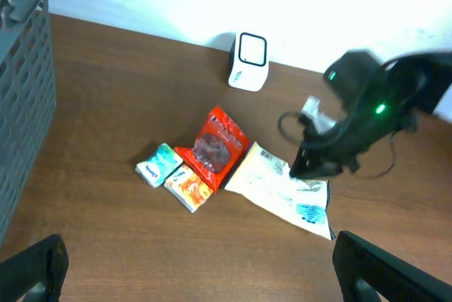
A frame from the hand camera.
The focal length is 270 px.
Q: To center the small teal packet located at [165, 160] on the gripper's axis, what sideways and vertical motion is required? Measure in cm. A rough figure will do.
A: left: 7 and down: 16
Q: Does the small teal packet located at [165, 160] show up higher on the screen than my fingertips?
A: yes
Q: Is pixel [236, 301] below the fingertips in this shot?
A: yes
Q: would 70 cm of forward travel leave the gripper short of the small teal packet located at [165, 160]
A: no
